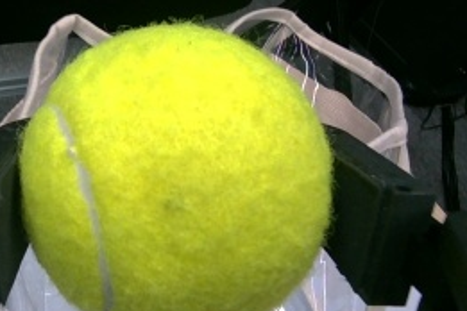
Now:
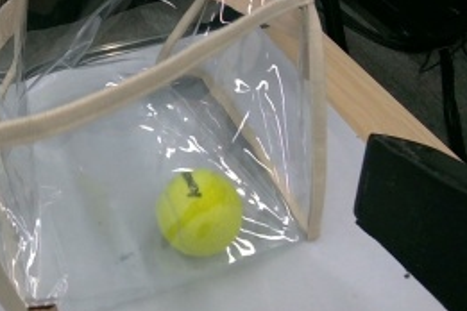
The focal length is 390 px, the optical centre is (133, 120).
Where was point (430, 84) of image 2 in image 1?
[430, 141]
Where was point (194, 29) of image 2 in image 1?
hidden
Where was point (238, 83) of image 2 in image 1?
hidden
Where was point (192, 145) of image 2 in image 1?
hidden
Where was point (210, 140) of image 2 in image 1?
hidden
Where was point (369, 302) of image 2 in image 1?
out of view
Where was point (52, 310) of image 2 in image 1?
out of view
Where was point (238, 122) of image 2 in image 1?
hidden
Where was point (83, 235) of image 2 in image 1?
out of view
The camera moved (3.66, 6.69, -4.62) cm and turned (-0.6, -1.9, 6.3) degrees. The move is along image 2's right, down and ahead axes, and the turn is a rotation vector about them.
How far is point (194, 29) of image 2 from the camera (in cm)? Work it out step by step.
In image 1: hidden, so can't triangulate
Depth by eye ≈ 40.2 cm
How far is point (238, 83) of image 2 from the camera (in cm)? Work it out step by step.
In image 1: hidden, so can't triangulate
Depth by eye ≈ 43.3 cm
